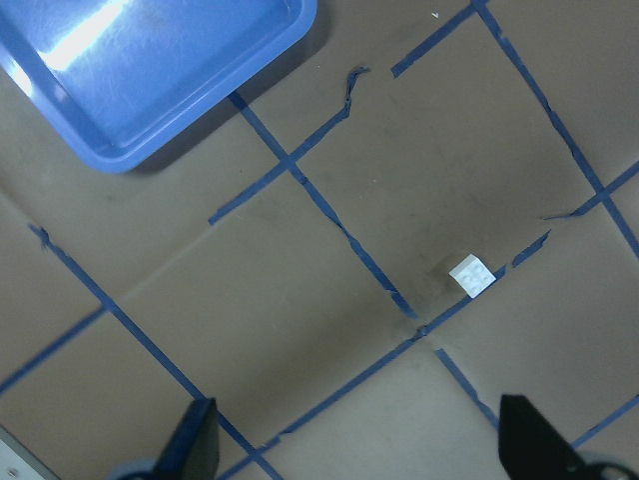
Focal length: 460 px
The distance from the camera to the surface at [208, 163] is 0.463m.
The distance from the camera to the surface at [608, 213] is 0.499m.
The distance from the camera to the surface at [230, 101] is 0.452m.
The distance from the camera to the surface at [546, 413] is 0.544m.
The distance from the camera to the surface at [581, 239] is 0.503m.
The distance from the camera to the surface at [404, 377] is 0.524m.
